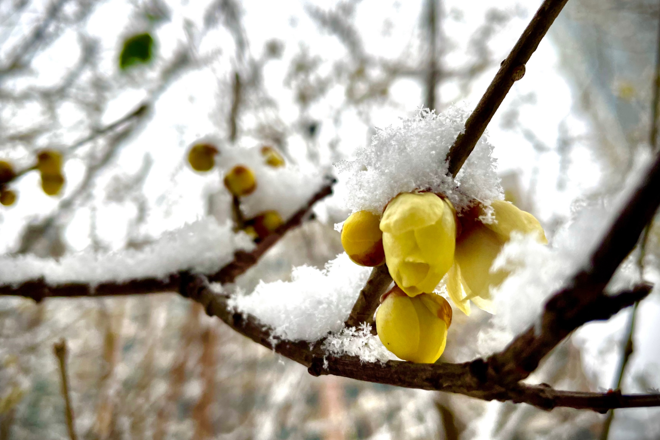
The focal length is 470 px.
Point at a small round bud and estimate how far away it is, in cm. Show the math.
Position in the image: (413, 324)
Edges: (380, 304), (445, 345)
Apparent span = √((445 - 380)² + (345 - 304)²) = 77 px
True span ≈ 1.1 cm
Distance = focal length · true span / apparent span = 470 · 1.1 / 77 = 6.7 cm
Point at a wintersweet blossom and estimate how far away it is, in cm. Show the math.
Position in the image: (484, 253)
Edges: (454, 303), (515, 206)
Apparent span = √((515 - 454)² + (303 - 206)²) = 115 px
True span ≈ 1.6 cm
Distance = focal length · true span / apparent span = 470 · 1.6 / 115 = 6.5 cm
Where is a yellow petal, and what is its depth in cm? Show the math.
Position in the image: (478, 259)
Edges: (475, 222), (483, 298)
Apparent span = √((483 - 475)² + (298 - 222)²) = 76 px
True span ≈ 1.1 cm
Distance = focal length · true span / apparent span = 470 · 1.1 / 76 = 6.8 cm
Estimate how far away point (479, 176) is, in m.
0.069
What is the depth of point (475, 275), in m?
0.067
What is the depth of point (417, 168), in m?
0.068
